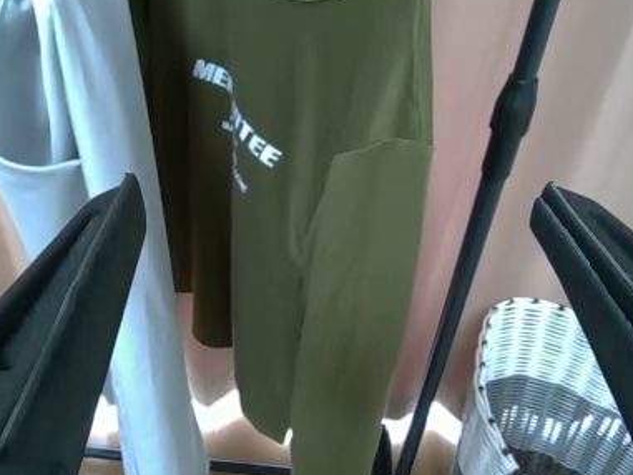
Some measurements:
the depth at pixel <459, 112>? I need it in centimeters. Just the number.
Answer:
71.2
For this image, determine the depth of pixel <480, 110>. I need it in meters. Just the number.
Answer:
0.715
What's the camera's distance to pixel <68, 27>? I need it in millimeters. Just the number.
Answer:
283
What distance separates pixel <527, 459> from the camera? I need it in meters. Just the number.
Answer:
0.938
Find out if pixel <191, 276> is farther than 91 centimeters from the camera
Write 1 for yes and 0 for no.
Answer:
0
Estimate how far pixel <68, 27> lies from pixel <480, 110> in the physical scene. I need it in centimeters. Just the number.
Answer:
56.0
